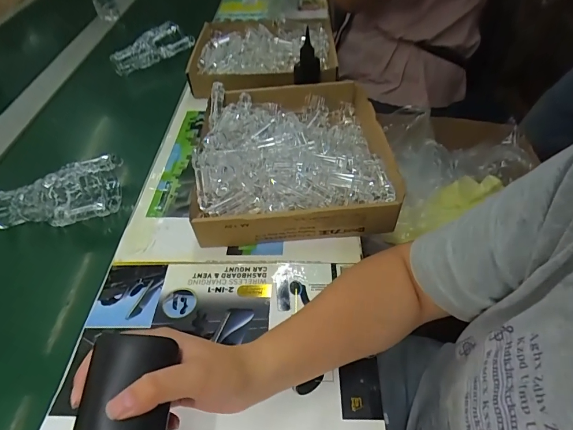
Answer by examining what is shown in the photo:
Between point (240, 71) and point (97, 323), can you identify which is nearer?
point (97, 323)

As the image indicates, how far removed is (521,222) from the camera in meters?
0.268

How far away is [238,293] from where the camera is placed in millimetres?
451

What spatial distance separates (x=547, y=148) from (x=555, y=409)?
61.2cm

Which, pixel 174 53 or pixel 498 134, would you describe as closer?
pixel 498 134

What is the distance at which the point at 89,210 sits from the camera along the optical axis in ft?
1.727

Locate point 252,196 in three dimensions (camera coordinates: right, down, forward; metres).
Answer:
(-0.047, -0.025, 0.503)

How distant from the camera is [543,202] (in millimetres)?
254

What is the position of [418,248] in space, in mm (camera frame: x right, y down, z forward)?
(135, 34, 371)

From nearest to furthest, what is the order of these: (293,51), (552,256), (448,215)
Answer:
1. (552,256)
2. (448,215)
3. (293,51)

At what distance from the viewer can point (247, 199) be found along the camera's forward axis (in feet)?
1.661

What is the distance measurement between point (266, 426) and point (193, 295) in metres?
0.173

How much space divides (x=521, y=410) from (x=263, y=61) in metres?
0.794

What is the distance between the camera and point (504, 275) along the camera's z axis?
28.9 centimetres

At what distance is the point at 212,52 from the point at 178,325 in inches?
25.24

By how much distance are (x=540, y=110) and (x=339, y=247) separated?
0.564 m

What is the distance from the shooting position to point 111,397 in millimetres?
227

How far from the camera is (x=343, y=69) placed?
3.627 feet

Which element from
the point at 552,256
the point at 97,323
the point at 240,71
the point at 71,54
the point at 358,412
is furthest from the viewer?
the point at 71,54

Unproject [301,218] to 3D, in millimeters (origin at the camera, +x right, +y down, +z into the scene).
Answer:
(20, 5, 465)

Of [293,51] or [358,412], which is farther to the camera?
[293,51]

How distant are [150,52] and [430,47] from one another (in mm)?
663

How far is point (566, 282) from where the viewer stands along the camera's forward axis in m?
0.239
